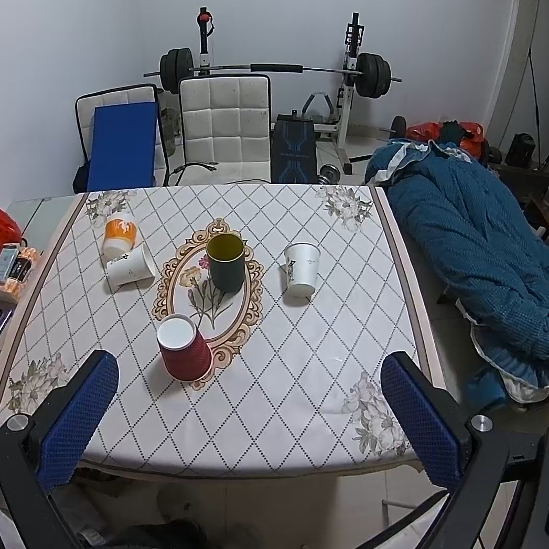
### On the horizontal interval spanning the centers of the red paper cup at (184, 348) and the white paper cup at (301, 270), which end, left or right, is the white paper cup at (301, 270) at? Return JSON.
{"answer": "right"}

### Is it true that the orange-and-white cup at (118, 234) is anywhere but the right half of the image? Return JSON.
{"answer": "yes"}

### For a narrow frame that holds only half the photo, right or left, which half should go in so the red paper cup at (184, 348) is included? Return JSON.
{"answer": "left"}

### If someone denied that the orange-and-white cup at (118, 234) is nearer the camera than the red paper cup at (184, 348), would they be right or wrong? Return JSON.
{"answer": "right"}

### Tallying items from right to left across the image, does the orange-and-white cup at (118, 234) get tallied before the white paper cup at (301, 270)? Return JSON.
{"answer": "no"}

